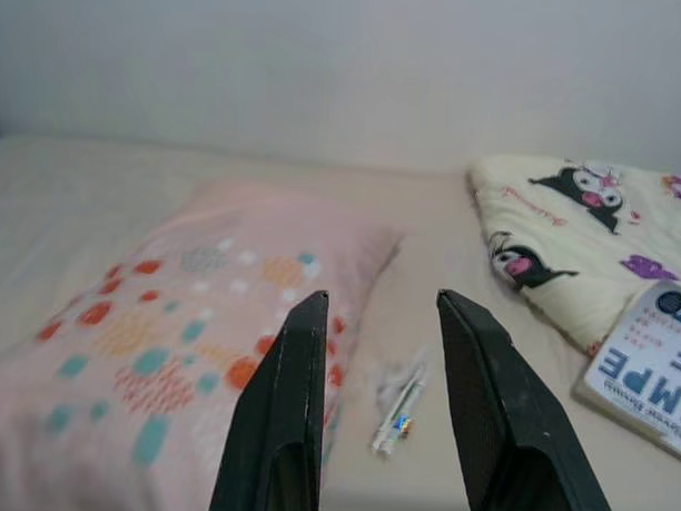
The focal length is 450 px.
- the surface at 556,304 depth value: 0.724 m
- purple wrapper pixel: not in this picture
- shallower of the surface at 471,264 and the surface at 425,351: the surface at 425,351
